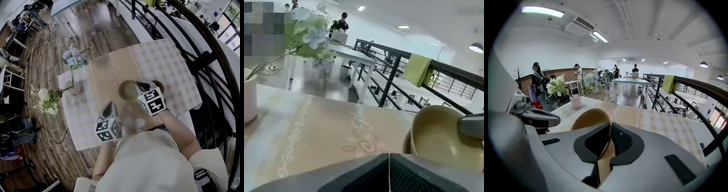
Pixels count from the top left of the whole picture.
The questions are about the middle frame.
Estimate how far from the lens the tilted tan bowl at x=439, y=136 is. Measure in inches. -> Around 7.2 inches.
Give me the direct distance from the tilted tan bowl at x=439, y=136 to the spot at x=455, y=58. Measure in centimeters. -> I get 484.3 centimeters.
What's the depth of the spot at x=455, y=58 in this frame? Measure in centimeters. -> Close to 380.8 centimeters.
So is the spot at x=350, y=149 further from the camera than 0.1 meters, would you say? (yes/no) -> Yes
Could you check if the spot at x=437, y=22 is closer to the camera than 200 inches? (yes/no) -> Yes
